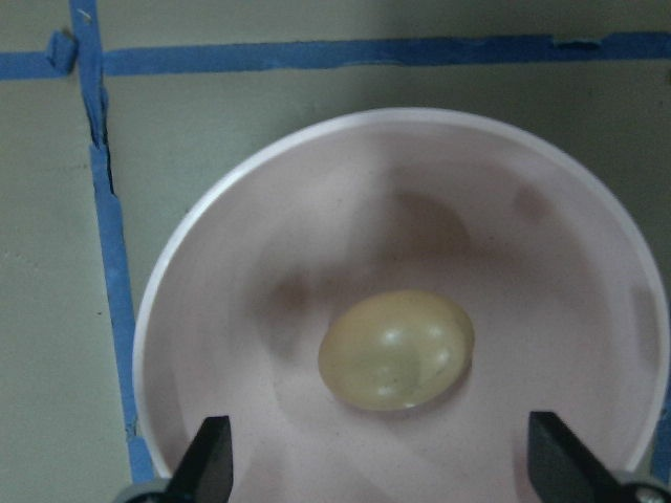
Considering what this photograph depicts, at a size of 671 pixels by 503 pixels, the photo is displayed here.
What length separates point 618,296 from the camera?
144 millimetres

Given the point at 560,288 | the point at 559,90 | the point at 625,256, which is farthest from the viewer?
the point at 559,90

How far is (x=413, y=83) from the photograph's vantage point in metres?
0.19

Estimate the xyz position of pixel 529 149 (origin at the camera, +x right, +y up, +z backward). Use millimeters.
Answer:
(49, 26, -124)

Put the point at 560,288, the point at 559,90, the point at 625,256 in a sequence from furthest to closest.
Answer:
the point at 559,90, the point at 560,288, the point at 625,256

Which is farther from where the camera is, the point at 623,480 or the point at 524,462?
the point at 524,462

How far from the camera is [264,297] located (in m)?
0.19

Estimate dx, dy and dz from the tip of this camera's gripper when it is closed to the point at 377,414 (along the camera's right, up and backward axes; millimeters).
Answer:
(4, -9, -42)

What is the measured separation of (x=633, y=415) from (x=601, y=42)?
0.447ft

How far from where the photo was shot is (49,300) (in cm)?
20.2

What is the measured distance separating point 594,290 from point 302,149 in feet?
0.33

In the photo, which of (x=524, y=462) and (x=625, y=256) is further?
(x=524, y=462)

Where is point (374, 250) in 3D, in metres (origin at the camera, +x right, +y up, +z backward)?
(0.015, 0.001, -0.193)

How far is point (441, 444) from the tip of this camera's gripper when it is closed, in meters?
0.05

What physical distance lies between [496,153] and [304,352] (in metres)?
0.11

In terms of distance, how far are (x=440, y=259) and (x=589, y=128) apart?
78 millimetres

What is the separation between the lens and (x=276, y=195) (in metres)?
0.15

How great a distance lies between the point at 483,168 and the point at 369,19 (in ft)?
0.25

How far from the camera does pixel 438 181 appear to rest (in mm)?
175

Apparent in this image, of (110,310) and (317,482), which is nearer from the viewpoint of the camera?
(317,482)

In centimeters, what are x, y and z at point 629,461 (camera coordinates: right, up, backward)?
(8.6, -6.2, -14.3)

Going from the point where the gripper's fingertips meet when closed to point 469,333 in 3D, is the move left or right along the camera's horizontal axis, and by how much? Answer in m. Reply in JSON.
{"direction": "right", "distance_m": 0.035}

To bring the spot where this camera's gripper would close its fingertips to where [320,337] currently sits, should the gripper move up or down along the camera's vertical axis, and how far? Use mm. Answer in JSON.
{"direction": "up", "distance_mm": 23}

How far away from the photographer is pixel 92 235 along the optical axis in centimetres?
19.7

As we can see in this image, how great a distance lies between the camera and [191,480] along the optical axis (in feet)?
0.37

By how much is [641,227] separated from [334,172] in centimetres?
13.5

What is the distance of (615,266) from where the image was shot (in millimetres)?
140
